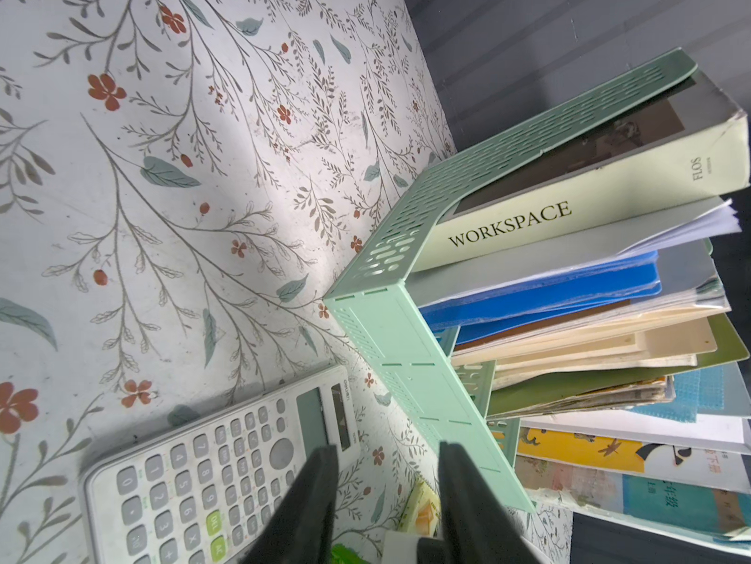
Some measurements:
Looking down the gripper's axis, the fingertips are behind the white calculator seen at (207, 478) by 5.3 cm.
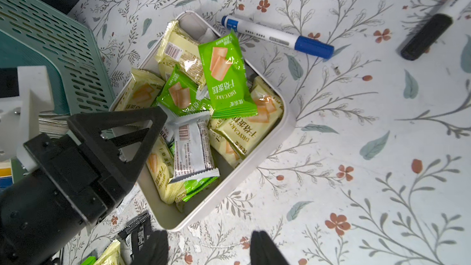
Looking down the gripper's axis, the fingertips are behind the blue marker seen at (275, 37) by 20.5 cm.
